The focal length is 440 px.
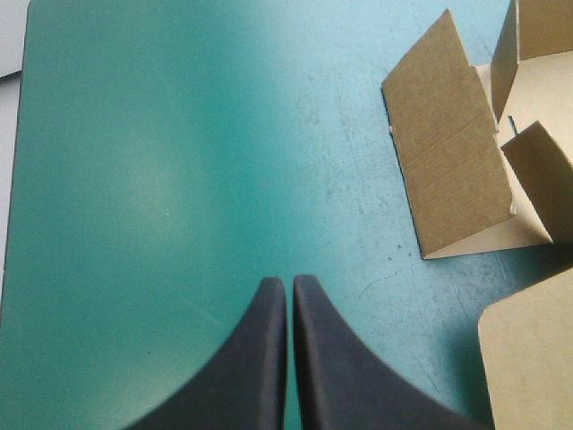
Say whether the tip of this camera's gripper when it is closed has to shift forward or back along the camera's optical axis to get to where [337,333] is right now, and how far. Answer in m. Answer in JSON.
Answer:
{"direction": "back", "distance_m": 0.034}

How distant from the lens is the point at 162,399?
14.30 inches

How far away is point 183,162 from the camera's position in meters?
0.445

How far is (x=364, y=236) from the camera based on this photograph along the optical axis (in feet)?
1.268

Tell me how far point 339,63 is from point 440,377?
307mm

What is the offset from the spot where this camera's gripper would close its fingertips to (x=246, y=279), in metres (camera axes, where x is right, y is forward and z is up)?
(-0.033, 0.269, -0.044)

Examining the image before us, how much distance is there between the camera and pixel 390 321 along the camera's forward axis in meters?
0.358

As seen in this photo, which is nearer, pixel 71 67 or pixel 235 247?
pixel 235 247

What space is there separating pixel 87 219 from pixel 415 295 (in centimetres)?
31.5

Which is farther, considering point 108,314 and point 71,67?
point 71,67

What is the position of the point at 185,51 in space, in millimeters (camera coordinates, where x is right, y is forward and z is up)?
(-109, 501, 160)

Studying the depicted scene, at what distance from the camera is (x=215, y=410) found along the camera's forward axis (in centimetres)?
6.2

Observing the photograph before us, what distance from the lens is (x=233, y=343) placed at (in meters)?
0.084

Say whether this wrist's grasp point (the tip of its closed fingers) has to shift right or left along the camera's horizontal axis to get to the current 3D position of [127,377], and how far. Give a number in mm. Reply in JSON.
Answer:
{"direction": "left", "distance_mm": 131}

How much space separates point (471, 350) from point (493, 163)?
0.146m

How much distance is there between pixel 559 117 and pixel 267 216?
0.275 metres

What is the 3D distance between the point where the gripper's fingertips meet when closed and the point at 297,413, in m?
0.263

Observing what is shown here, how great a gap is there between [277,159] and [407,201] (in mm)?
128

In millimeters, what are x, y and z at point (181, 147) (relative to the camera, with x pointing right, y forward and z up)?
(-104, 453, 47)

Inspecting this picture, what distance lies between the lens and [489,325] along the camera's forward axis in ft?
0.865

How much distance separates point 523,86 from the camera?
16.36 inches

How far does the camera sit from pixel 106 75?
0.506 meters

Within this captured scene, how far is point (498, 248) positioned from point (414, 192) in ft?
0.260

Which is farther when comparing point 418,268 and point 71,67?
point 71,67

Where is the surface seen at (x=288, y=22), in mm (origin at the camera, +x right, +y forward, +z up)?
(6, 493, 189)
